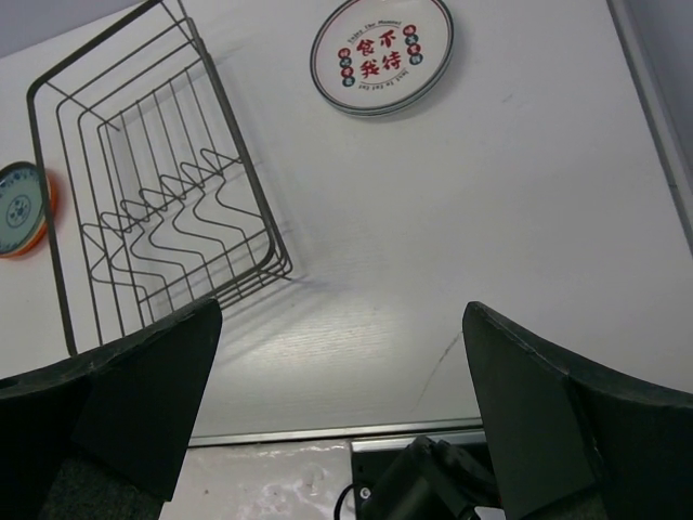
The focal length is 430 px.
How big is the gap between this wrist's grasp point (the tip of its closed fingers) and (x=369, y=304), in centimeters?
31.4

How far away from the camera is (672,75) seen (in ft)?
1.396

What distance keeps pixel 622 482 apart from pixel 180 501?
523mm

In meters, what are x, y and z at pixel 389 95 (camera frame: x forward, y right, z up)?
(0.501, 0.039, 0.190)

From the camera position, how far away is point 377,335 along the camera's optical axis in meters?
0.451

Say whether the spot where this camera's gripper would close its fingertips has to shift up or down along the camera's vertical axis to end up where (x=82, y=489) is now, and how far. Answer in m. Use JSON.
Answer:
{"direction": "down", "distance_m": 0.023}

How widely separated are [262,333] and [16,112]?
64.6 cm

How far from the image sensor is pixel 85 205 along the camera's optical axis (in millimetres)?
630

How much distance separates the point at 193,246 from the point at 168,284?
0.058 metres

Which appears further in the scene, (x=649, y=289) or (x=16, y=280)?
(x=16, y=280)

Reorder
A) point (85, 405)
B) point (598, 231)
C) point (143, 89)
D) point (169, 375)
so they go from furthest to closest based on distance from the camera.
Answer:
point (143, 89) → point (598, 231) → point (169, 375) → point (85, 405)

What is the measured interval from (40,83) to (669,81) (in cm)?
75.9

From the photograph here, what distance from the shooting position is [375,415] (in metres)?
0.431

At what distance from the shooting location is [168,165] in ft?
1.948

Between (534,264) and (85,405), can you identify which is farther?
(534,264)

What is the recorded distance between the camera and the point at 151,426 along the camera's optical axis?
0.101 meters

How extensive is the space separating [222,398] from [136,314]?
6.74 inches

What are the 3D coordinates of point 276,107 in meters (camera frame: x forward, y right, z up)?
(0.564, -0.106, 0.198)

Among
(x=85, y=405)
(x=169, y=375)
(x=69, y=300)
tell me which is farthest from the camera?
(x=69, y=300)

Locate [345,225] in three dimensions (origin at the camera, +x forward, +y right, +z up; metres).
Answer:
(0.492, -0.012, 0.036)

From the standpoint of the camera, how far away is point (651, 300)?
1.256 ft

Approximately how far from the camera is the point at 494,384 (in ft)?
0.382

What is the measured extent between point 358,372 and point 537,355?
36.9 centimetres

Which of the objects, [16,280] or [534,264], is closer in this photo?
[534,264]

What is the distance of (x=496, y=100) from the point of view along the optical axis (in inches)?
18.72

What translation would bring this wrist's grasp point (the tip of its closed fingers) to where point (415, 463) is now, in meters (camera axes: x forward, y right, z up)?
(0.146, 0.047, -0.125)

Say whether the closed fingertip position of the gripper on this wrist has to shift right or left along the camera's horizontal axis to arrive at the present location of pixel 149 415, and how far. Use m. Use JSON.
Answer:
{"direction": "left", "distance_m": 0.043}
